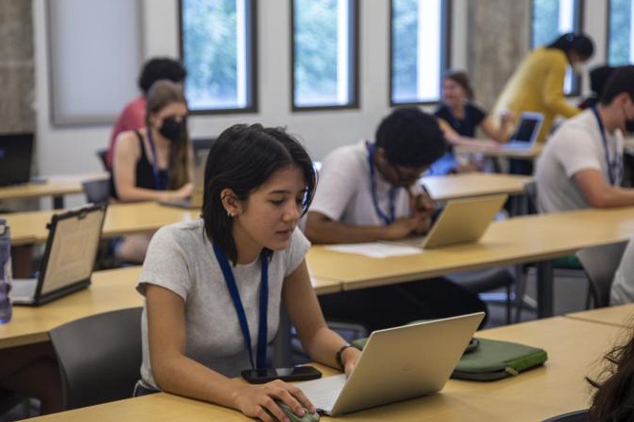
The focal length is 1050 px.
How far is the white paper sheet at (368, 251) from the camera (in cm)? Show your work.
Endpoints: (329, 250), (423, 250)
Physical size ≈ 35.5 cm
Size in the image = 423 − 329 = 94 px
Distance from the camera = focal length × physical size / size in the image = 1050 × 35.5 / 94 = 396.5 cm
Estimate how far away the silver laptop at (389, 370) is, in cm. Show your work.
Endpoints: (296, 385), (468, 345)
Physical size ≈ 35.6 cm
Size in the image = √((468 − 296)² + (385 − 345)²) = 177 px
Distance from the camera = focal length × physical size / size in the image = 1050 × 35.6 / 177 = 211.2 cm
